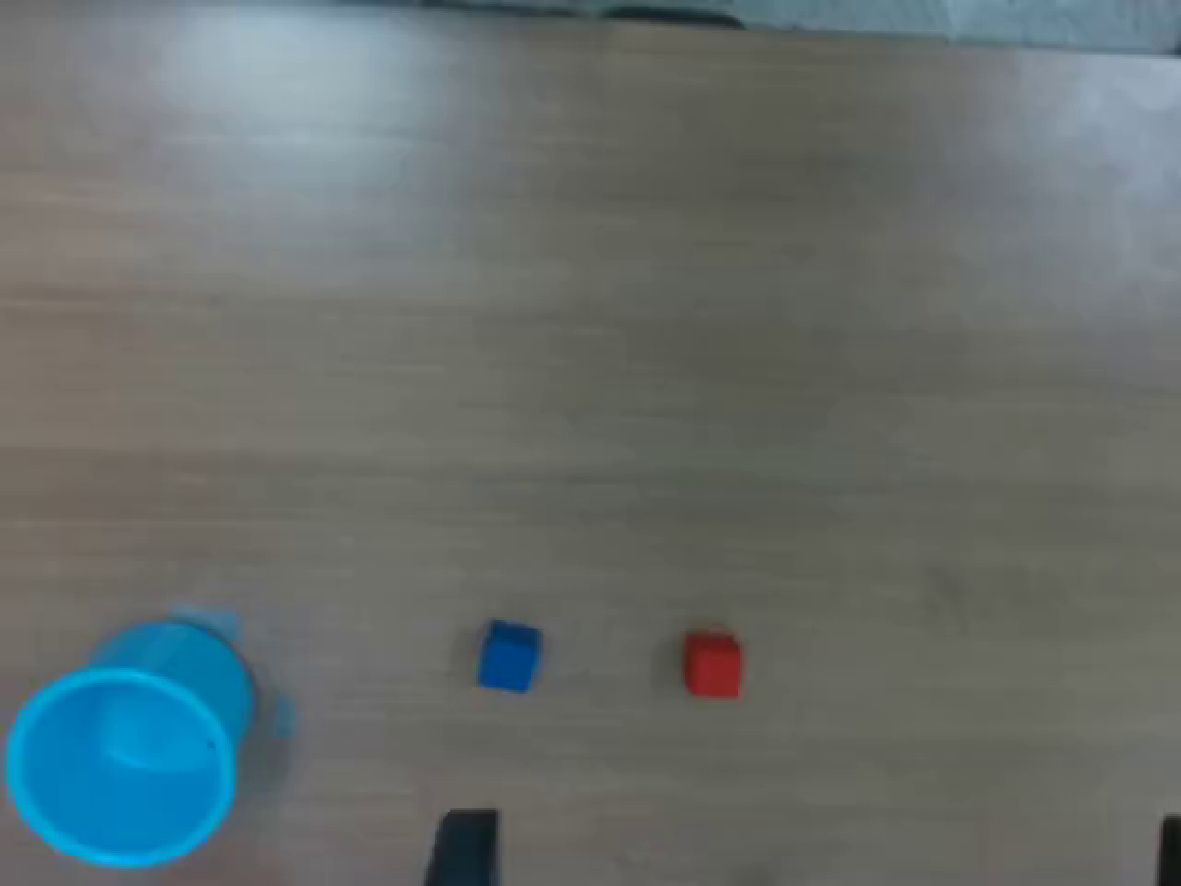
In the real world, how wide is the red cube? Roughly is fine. 28 mm
